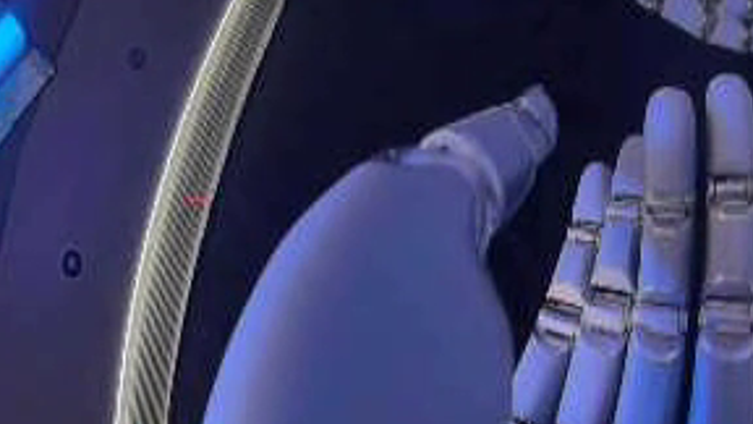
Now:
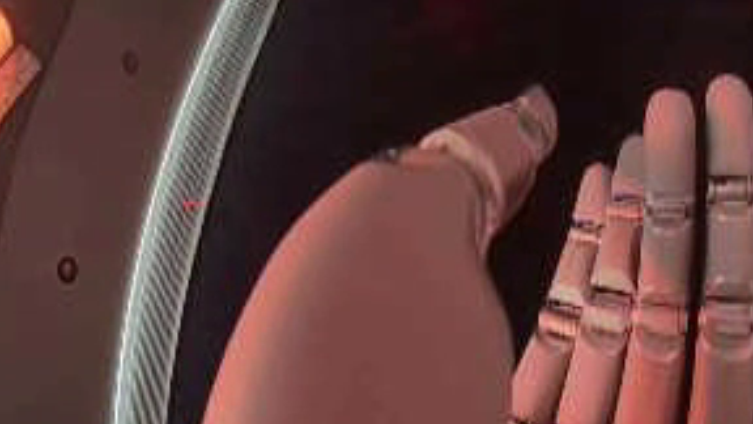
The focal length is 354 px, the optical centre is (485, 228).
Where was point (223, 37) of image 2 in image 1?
[228, 36]
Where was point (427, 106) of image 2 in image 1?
[428, 107]
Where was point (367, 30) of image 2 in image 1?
[372, 32]
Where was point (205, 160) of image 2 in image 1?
[209, 158]
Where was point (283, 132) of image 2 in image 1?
[288, 132]
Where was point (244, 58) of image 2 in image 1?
[249, 57]
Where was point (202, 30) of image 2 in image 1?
[208, 27]
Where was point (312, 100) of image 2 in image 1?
[317, 101]
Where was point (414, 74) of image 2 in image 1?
[419, 79]
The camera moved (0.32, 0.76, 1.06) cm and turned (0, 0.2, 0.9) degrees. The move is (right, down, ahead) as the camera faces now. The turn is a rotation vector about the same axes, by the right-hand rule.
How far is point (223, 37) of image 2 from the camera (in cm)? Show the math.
Match in image 1: (228, 36)
Lens distortion: too large to triangulate
Depth by eye ≈ 107.3 cm
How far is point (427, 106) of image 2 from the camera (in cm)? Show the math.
Match in image 1: (428, 107)
Lens distortion: too large to triangulate
Depth by eye ≈ 71.0 cm
